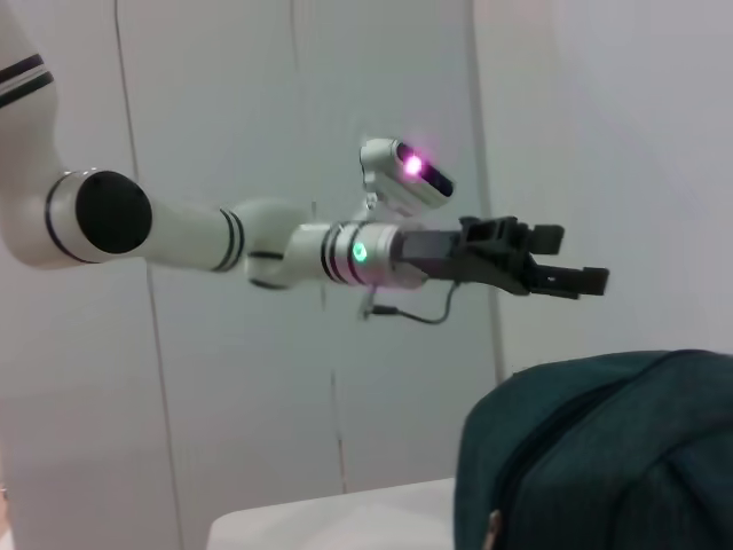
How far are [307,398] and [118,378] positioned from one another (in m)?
0.420

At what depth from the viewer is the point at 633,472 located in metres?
0.286

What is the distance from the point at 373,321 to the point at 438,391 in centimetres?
21.2

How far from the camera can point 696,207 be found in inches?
30.79

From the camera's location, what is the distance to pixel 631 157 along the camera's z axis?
891mm

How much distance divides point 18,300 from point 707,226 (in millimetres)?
1375

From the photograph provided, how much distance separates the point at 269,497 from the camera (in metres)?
1.572

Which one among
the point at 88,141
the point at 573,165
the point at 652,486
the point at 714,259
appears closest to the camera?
the point at 652,486

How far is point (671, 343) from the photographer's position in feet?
2.817

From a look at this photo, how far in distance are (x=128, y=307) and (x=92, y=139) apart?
371 millimetres

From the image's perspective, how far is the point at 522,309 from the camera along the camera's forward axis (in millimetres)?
1346

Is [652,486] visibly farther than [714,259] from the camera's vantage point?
No

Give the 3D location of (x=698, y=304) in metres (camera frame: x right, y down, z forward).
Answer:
(0.370, 0.031, 0.801)

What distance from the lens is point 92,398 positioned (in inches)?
60.99

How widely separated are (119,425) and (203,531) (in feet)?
0.995

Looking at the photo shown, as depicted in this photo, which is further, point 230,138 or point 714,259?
point 230,138

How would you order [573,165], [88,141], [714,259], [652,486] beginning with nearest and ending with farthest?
1. [652,486]
2. [714,259]
3. [573,165]
4. [88,141]

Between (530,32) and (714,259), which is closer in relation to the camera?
(714,259)

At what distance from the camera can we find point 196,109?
1.501 meters

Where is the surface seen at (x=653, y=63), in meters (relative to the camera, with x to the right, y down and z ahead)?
(0.329, -0.252, 0.825)

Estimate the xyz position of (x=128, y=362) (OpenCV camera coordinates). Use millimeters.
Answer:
(-543, 188, 1543)

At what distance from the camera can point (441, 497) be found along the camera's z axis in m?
0.773

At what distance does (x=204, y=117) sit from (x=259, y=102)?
123 millimetres
